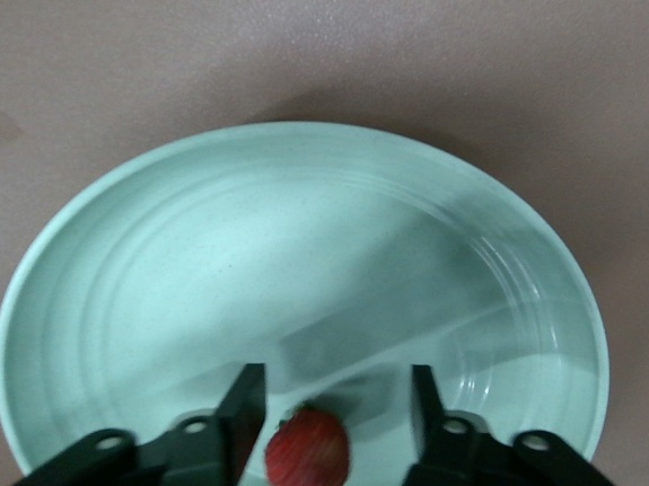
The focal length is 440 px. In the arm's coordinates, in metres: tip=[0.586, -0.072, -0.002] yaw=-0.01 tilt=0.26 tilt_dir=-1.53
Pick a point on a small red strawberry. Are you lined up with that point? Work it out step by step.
Small red strawberry: pixel (307, 449)
Where the gripper would land: (337, 386)
Offset right in the picture ≈ -0.009 m
Offset up in the picture ≈ -0.006 m
Picture right, in the arm's axes = (cos(yaw), sin(yaw)) = (cos(-0.01), sin(-0.01)) = (1.000, -0.010)
Picture up, in the arm's axes = (-sin(yaw), cos(yaw)) = (0.010, 1.000)
Move = offset right × picture right + offset up × picture up = -0.009 × (1.000, -0.010) + (-0.006) × (0.010, 1.000) = (-0.009, -0.006) m
New position = tip + move = (0.586, -0.072) + (-0.009, -0.006) = (0.577, -0.078) m
Distance to move = √((-0.009)² + (-0.006)²) = 0.011 m
Lined up (within 0.02 m)? 0.011 < 0.02, so yes
